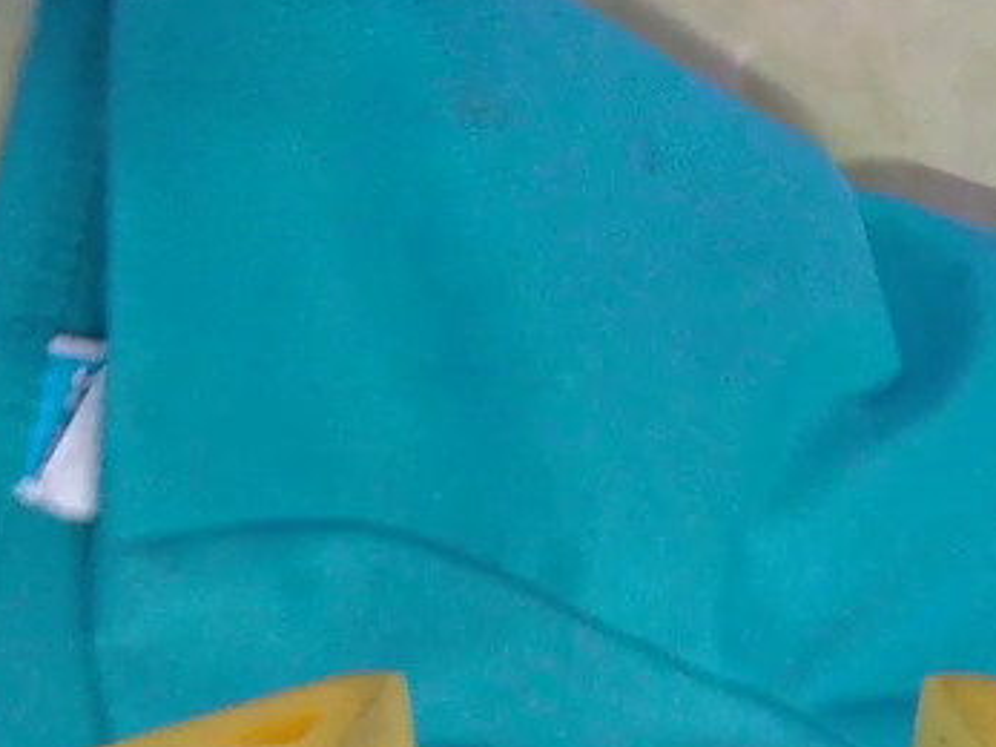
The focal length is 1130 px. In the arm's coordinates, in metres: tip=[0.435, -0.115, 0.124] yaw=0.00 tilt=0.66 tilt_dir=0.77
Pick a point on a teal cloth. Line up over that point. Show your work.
Teal cloth: at (529, 380)
Going straight down, the gripper lands at: (379, 458)
Offset right in the image: about 0.023 m
Offset up in the image: about 0.012 m
Image right, in the arm's axes = (cos(yaw), sin(yaw)) = (cos(0.00), sin(0.00)) = (1.000, 0.000)
Image up, in the arm's axes = (-sin(yaw), cos(yaw)) = (0.000, 1.000)
Move = offset right * image right + offset up * image up = 0.023 * (1.000, 0.000) + 0.012 * (0.000, 1.000) = (0.023, 0.012) m
Target = tip + move = (0.435, -0.115) + (0.023, 0.012) = (0.458, -0.103) m
Length of the move = sqrt(0.023^2 + 0.012^2) = 0.026 m
Lined up before moving (within 0.02 m)? 0.026 >= 0.02, so no
